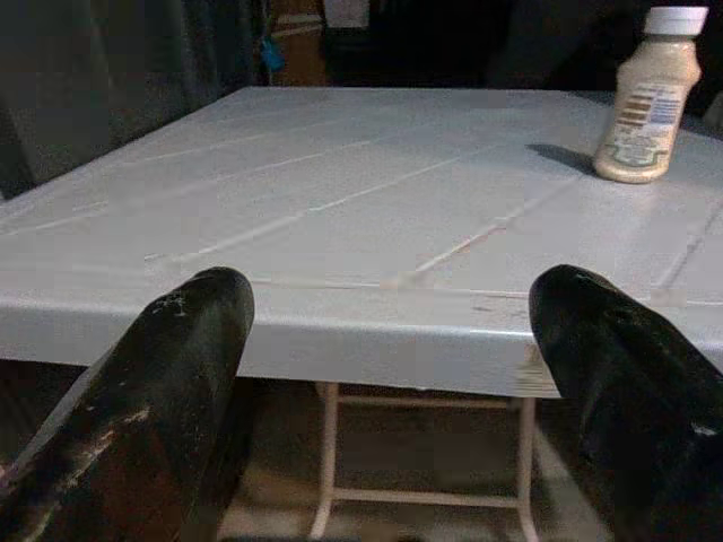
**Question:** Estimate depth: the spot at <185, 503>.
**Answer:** about 71 mm

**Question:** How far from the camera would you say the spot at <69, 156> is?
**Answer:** about 459 mm

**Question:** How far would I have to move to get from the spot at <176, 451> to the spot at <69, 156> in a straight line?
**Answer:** about 493 mm

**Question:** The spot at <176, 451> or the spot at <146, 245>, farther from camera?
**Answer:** the spot at <146, 245>

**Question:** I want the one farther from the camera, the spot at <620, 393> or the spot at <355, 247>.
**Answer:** the spot at <355, 247>

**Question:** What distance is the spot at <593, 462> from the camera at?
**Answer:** about 77 mm

